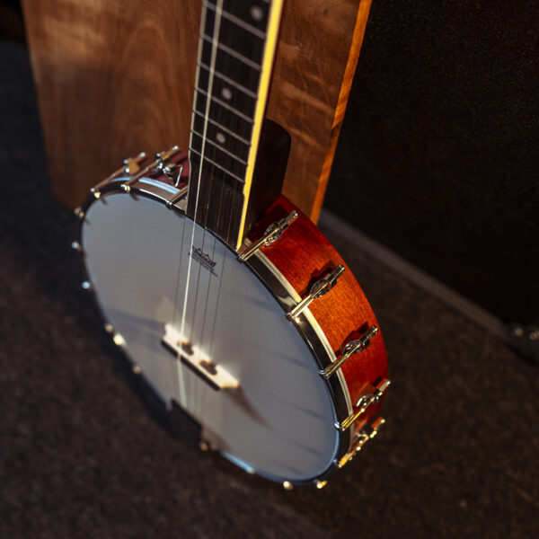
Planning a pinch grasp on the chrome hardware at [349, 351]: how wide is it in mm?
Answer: approx. 10 mm
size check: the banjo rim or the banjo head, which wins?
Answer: the banjo head
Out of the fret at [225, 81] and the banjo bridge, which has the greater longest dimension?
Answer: the banjo bridge
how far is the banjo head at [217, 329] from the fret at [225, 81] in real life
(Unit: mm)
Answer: approx. 237 mm
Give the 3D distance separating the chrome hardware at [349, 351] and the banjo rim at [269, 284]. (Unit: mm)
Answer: approx. 79 mm
